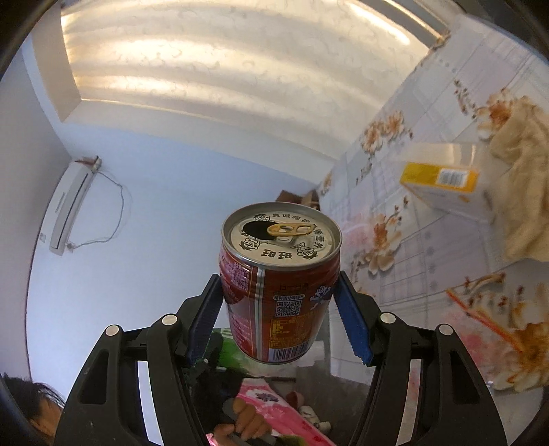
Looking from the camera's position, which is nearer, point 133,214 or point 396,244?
point 396,244

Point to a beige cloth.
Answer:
(521, 192)

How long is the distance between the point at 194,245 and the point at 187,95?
0.973 m

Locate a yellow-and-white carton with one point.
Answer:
(442, 185)

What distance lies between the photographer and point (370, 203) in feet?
1.247

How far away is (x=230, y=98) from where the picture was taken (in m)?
1.062

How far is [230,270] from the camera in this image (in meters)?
0.090

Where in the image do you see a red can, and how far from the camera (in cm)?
(277,292), 8.4 cm

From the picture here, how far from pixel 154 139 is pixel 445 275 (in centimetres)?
153.3

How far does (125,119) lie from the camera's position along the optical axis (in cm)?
103.0

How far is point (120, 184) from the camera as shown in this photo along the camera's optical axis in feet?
3.918

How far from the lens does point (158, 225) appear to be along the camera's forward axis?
4.082 ft

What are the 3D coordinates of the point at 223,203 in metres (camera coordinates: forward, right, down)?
(1.445, -0.412, -0.158)

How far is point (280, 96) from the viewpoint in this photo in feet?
3.308

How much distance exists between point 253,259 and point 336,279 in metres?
0.044

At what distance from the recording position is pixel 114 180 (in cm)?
117.1

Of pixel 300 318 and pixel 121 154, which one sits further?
pixel 121 154

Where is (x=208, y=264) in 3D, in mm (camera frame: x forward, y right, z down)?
(1311, -485, 252)

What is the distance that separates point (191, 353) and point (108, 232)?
1523 mm
